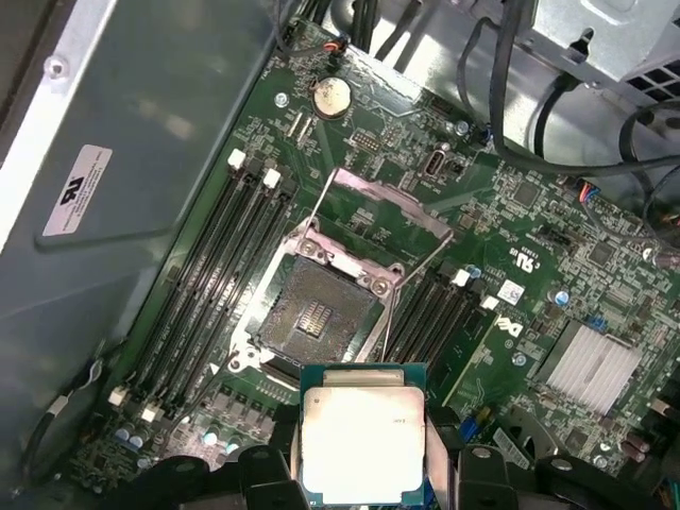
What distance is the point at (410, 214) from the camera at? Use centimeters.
Depth: 24.1 cm.
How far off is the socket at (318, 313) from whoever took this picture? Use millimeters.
246 mm from the camera.
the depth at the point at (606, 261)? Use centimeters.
The depth is 24.9 cm.
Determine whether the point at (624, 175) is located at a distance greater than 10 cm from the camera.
yes
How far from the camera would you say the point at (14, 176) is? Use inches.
Roughly 3.5 in from the viewpoint.
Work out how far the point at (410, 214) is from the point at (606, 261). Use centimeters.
Somewhere around 12.2 cm.
